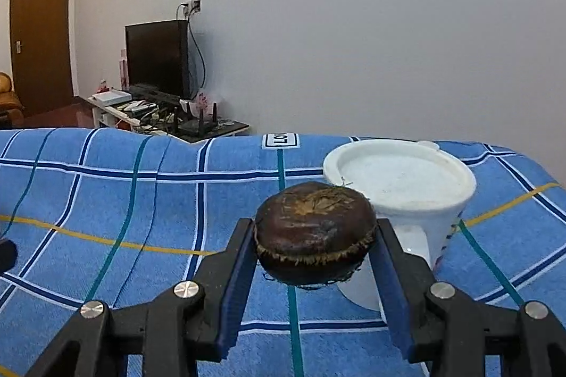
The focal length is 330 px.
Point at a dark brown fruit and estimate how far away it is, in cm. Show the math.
Pixel: (314, 231)
Opposite edges: (254, 233), (374, 233)
Span in the image = 374 − 254 = 120 px
Real span ≈ 4.0 cm
Depth = focal length × real span / span in the image = 330 × 4.0 / 120 = 11.0 cm
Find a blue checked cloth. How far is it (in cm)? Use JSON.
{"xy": [69, 181], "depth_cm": 29.2}
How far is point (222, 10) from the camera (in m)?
1.57
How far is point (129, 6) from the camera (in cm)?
218.3
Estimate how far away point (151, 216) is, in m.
0.29
